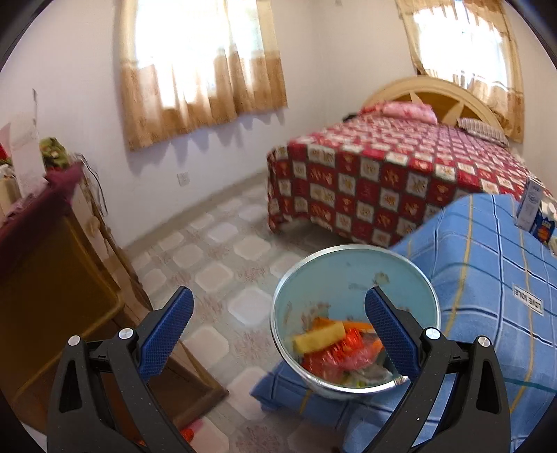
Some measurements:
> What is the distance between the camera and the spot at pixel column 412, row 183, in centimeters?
approximately 66.3cm
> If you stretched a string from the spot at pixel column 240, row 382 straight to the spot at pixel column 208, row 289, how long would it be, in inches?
approximately 20.9in
